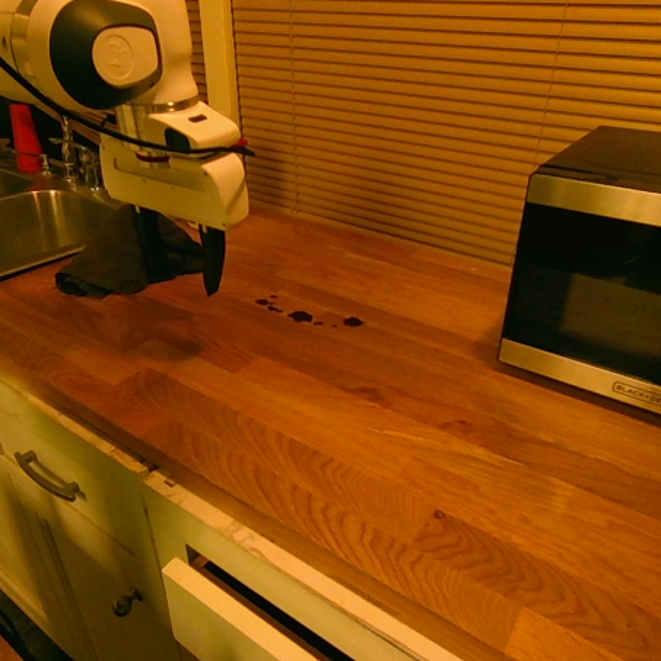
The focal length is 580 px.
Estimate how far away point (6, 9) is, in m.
0.475
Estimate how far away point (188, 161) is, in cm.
57.4
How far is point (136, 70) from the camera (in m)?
0.501
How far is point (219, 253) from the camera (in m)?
0.662
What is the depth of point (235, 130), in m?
0.586
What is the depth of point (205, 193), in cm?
59.6
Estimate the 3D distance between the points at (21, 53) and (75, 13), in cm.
5.9
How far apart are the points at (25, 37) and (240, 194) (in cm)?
22.4
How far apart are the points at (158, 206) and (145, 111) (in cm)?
11.4
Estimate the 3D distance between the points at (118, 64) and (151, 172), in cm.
15.8
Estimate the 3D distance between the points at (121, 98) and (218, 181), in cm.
11.3
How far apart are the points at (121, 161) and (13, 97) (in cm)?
14.2
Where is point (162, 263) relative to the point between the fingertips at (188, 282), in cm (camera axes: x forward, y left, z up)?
0.9, 3.5, 2.5
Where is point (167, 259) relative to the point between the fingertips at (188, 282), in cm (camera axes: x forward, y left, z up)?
1.3, 3.1, 3.1
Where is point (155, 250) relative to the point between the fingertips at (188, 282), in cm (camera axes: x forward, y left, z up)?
-0.7, 3.9, 3.9
